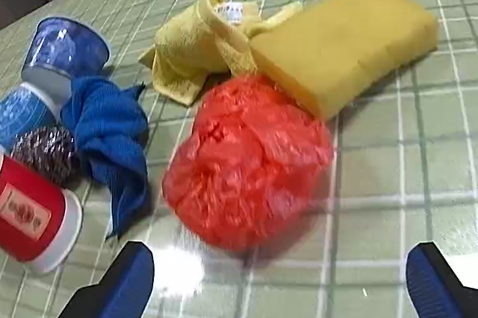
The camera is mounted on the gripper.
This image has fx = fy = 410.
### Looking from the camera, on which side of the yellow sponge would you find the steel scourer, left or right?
left

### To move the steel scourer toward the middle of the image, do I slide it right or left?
right

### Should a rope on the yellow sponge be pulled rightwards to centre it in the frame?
no

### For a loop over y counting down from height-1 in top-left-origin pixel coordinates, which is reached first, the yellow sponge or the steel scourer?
the steel scourer

